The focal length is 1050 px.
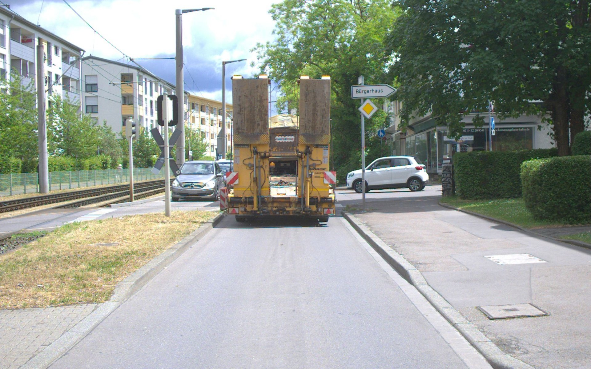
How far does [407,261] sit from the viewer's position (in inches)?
585

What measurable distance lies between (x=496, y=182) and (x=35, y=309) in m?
22.4

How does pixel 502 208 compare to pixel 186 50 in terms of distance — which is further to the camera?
pixel 186 50

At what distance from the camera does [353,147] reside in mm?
58831

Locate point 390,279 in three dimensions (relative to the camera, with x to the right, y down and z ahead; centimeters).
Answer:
(124, 126, 1352)

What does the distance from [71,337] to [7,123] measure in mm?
52557

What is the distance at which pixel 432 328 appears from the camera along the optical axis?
9.56 meters

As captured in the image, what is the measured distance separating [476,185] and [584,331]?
74.5ft

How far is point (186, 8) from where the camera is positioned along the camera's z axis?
56514 mm

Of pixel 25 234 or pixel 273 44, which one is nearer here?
pixel 25 234

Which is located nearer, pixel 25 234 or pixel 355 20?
pixel 25 234

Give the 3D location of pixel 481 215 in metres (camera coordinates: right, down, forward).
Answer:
(4.41, 0.81, 24.73)

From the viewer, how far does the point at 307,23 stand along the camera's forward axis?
198 feet

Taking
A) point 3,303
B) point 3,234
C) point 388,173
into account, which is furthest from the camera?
point 388,173

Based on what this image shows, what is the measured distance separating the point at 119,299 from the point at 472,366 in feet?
15.9

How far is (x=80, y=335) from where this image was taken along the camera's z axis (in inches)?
360

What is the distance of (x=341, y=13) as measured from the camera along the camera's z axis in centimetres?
5386

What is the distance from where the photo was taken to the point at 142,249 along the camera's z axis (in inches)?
677

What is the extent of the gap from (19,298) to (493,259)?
672cm

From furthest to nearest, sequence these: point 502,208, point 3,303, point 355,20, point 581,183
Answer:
point 355,20 → point 502,208 → point 581,183 → point 3,303

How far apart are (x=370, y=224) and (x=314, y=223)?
240 centimetres

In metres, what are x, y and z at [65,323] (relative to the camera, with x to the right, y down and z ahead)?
(-2.11, 1.32, 9.75)

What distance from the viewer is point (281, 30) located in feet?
205
